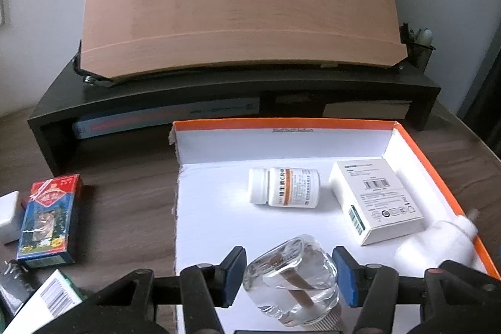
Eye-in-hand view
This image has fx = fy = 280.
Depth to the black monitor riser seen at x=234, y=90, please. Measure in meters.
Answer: Looks like 0.239 m.
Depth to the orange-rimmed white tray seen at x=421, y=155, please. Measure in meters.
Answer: Looks like 0.241 m.
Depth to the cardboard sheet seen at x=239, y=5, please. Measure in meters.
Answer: Looks like 0.238 m.
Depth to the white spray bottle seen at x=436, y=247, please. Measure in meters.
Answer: Looks like 0.166 m.
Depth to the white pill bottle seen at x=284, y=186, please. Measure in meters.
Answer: Looks like 0.213 m.
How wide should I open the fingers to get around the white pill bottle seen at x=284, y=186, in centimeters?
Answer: 3.1 cm
